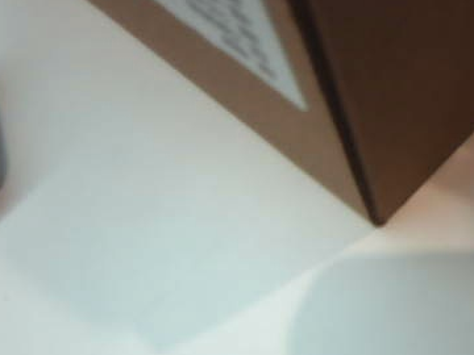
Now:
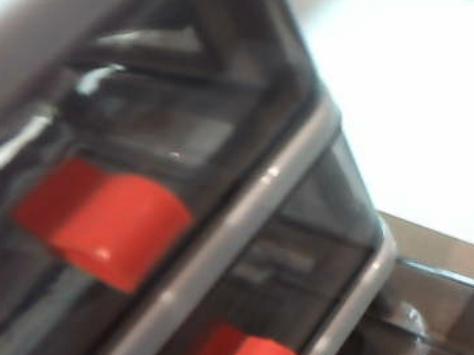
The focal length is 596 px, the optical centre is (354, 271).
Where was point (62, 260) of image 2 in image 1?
out of view
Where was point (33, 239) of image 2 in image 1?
out of view
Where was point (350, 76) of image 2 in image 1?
out of view
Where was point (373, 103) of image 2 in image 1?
out of view
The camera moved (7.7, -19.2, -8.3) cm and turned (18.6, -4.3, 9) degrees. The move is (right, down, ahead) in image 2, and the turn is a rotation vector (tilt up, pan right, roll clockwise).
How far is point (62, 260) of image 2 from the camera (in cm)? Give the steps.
Match in image 1: out of view, so can't triangulate
Depth ≈ 11.2 cm
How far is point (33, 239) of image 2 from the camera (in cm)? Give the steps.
Match in image 1: out of view, so can't triangulate
Depth ≈ 10.9 cm
